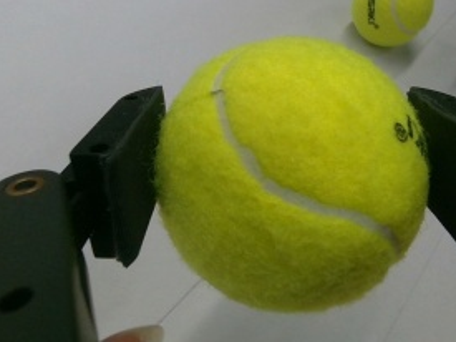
Can I get the width of the fuzzy yellow-green tennis ball located at (x=292, y=166)? Use a full sentence. -> Side to side, the width of the fuzzy yellow-green tennis ball located at (x=292, y=166) is about 5.4 centimeters.
